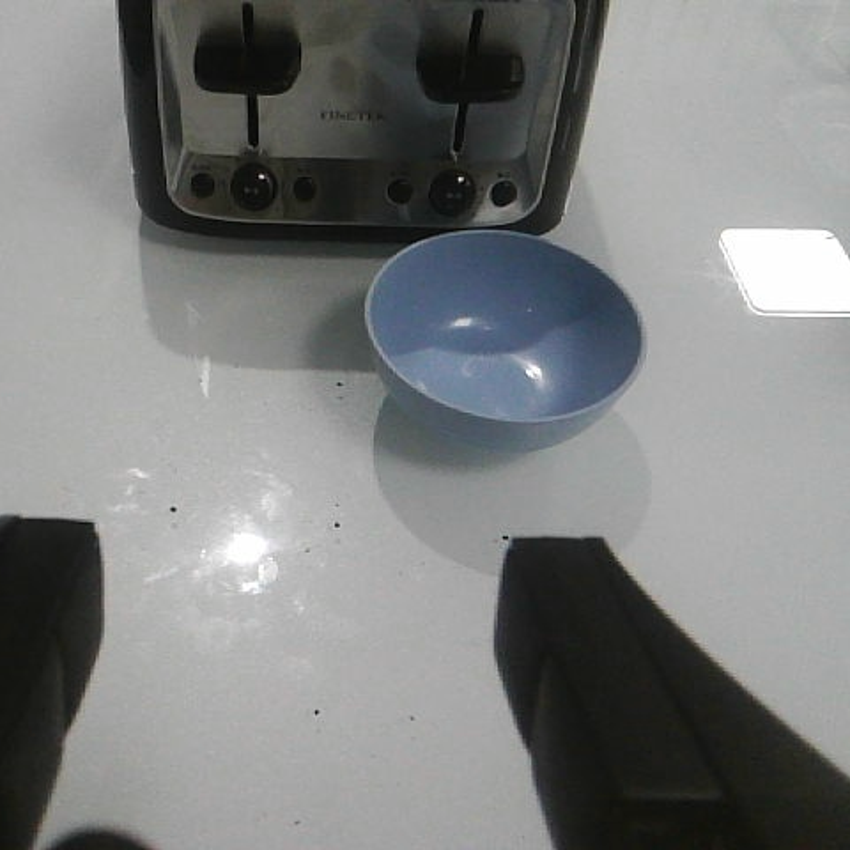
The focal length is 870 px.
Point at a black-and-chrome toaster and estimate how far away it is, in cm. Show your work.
Location: (340, 119)
Edge pixels: (128, 119), (583, 119)
Size in the image = 583 − 128 = 455 px
Physical size ≈ 25.2 cm
Depth = focal length × physical size ÷ size in the image = 870 × 25.2 ÷ 455 = 48.2 cm
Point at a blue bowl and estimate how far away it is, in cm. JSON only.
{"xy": [507, 340], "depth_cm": 48.1}
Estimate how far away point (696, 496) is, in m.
0.424
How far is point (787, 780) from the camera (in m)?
0.072
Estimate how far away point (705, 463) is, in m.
0.437
